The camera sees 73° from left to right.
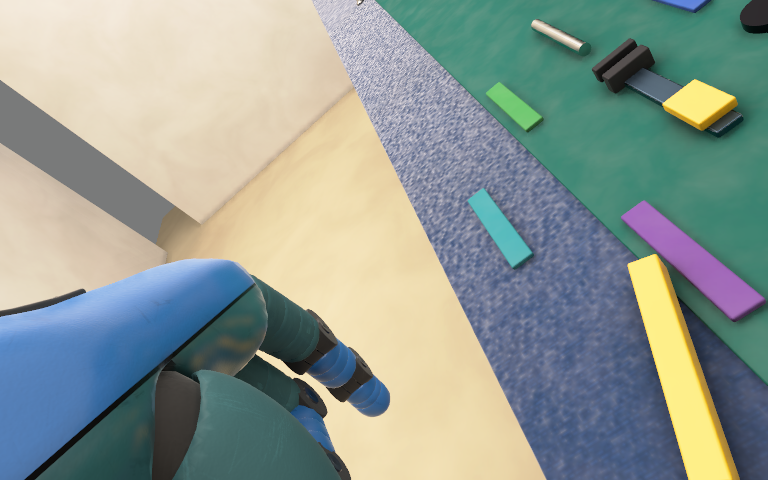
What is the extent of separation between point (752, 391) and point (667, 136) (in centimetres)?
24.1

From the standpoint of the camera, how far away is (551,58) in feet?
2.166

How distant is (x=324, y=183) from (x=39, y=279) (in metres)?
1.482

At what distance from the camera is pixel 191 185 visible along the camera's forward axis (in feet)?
10.810

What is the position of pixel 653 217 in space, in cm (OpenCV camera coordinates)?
(21.8, -1.8, 42.3)

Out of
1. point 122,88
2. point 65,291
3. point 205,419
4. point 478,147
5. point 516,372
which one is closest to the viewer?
point 205,419

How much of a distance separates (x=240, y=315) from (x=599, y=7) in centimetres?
69.7

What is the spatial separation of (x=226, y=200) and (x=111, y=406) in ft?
11.454

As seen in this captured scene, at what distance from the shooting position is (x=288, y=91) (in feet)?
10.137

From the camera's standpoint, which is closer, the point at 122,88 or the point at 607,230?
the point at 607,230

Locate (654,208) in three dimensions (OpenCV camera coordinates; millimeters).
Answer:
(222, -26, 428)

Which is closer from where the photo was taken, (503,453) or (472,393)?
(503,453)

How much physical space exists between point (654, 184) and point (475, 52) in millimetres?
437

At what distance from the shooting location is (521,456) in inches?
45.33

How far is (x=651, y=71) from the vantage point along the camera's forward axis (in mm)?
520

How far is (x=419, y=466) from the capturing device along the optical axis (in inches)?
51.32

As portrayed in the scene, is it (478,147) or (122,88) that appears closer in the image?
(478,147)

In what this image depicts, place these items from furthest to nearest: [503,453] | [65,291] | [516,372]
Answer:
[65,291] > [503,453] > [516,372]

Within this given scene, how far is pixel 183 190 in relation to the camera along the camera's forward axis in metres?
3.303

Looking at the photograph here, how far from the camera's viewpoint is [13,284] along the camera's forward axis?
8.008ft

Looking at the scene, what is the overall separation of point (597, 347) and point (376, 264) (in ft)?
5.057

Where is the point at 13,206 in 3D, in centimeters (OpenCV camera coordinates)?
(-194.8, -17.6, 274.6)

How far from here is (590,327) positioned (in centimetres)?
41.3
